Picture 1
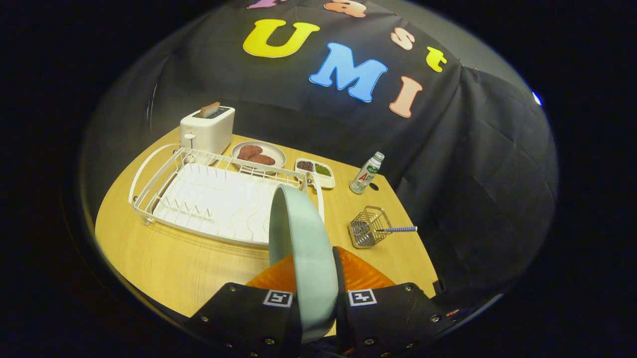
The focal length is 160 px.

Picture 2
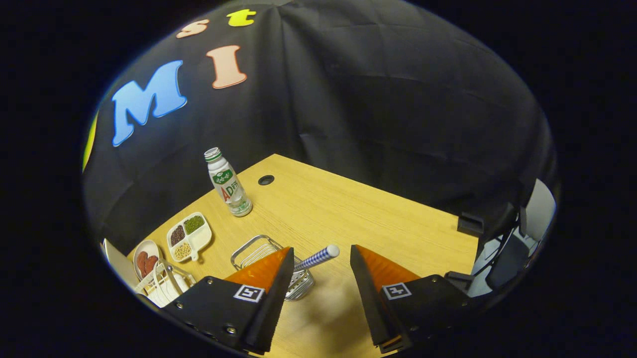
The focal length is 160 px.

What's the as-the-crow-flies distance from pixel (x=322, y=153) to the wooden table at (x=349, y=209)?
Approx. 23.2 inches.
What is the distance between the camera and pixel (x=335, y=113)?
Approx. 28.2 inches.
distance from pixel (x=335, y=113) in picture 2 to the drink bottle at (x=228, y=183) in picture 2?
Approx. 24.5 inches.
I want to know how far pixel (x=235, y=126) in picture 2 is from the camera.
Approx. 24.4 inches.
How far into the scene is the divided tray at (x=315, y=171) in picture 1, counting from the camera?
Approx. 25.0 inches.
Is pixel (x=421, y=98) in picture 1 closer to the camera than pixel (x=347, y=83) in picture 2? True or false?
False.
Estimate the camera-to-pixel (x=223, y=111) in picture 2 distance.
Approx. 21.3 inches.
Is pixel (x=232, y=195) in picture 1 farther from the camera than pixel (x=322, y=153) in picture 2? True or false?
False.
